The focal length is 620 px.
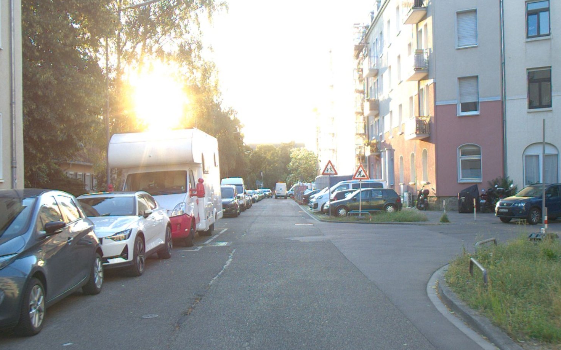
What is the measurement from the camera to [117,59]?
31.1 m

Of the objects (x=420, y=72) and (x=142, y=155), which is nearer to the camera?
(x=142, y=155)

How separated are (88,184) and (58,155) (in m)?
27.2

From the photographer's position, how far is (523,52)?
106 ft

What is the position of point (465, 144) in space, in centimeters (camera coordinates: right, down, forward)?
(1015, -160, 3355)

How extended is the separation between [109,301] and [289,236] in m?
11.3

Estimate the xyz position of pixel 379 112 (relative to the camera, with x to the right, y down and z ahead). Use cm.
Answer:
(867, -518, 5352)

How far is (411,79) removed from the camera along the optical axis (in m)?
37.0

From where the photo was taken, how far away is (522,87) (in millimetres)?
32198

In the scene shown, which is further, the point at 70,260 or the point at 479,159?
the point at 479,159

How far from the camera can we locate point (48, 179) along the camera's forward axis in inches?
1396

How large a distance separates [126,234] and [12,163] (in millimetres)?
6539

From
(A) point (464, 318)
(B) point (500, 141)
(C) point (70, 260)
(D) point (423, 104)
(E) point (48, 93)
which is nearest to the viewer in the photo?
(A) point (464, 318)

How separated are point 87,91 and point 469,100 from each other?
67.8 ft

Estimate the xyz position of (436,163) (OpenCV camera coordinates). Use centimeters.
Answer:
(874, -60, 3434)

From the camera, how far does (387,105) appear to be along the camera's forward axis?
163 ft

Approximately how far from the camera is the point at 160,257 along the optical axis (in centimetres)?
1362

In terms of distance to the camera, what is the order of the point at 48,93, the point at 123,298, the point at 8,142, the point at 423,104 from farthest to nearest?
1. the point at 423,104
2. the point at 48,93
3. the point at 8,142
4. the point at 123,298

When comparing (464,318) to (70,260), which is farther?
(70,260)

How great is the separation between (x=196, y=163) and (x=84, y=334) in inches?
400

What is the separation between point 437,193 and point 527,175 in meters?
4.88

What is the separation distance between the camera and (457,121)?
33.8 meters

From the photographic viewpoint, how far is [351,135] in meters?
61.8
